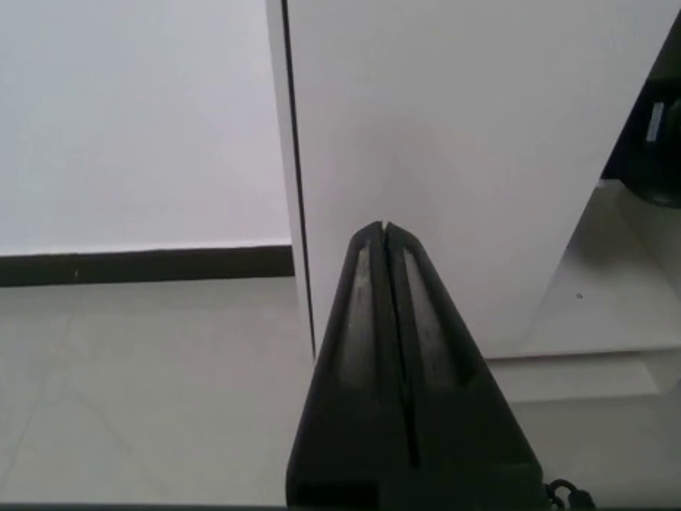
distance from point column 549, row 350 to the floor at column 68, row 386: 58 cm
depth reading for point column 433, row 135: 30 cm
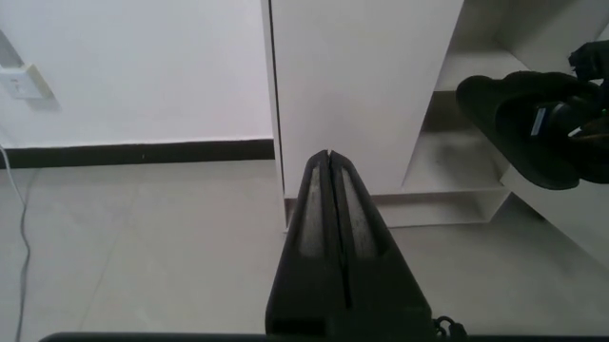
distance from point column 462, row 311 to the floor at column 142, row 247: 64 cm
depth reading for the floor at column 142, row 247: 64 cm
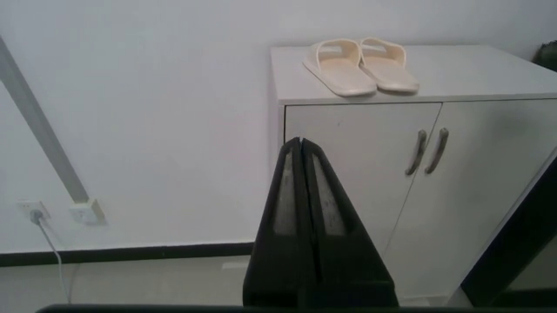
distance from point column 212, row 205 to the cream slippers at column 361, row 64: 56 cm
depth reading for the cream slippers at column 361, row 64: 43 cm
